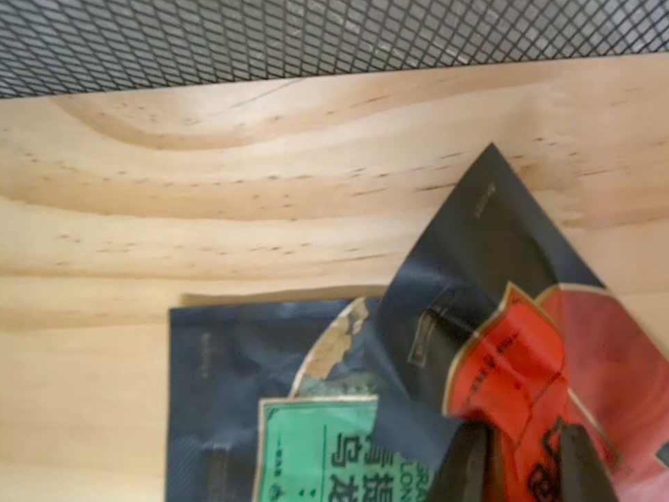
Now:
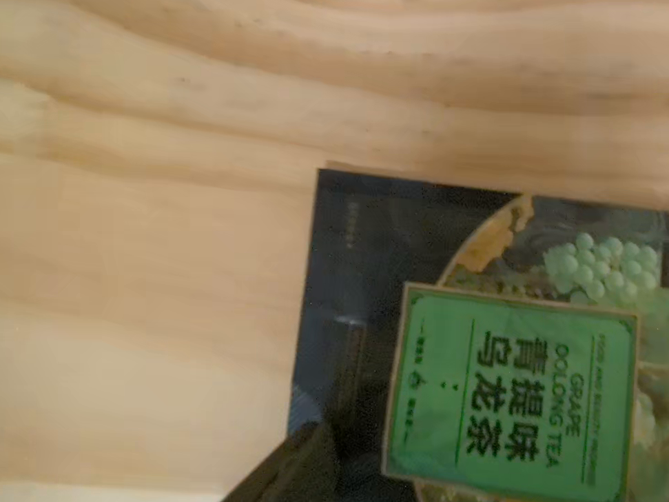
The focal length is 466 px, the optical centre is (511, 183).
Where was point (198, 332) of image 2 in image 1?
[93, 466]
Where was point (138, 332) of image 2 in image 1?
[41, 475]
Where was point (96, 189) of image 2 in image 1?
out of view
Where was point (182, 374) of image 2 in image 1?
out of view
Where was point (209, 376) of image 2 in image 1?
out of view
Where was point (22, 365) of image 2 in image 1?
out of view
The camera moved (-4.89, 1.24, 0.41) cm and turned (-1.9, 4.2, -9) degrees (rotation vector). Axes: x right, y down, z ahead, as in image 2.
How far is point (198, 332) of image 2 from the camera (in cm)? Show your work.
In image 1: (93, 466)
Lens distortion: small, but non-square pixels can throw off triangulation
Estimated depth ≈ 10.1 cm
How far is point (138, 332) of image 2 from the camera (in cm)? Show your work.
In image 1: (41, 475)
Lens distortion: small, but non-square pixels can throw off triangulation
Estimated depth ≈ 10.1 cm
